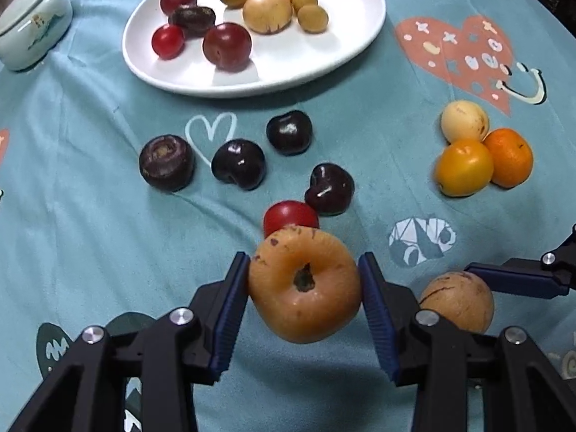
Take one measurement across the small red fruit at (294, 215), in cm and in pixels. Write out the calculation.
Real size ≈ 3.1 cm
Endpoints: (263, 220), (315, 212)
Size in the image = sqrt((315 - 263)^2 + (220 - 212)^2) = 53 px
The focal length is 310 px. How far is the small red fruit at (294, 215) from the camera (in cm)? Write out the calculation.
Distance = focal length * real size / size in the image = 310 * 3.1 / 53 = 18.1 cm
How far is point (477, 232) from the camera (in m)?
0.188
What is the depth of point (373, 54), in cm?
25.4
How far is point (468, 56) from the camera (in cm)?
25.7
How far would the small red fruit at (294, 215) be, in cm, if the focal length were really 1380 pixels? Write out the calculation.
Distance = focal length * real size / size in the image = 1380 * 3.1 / 53 = 80.7 cm
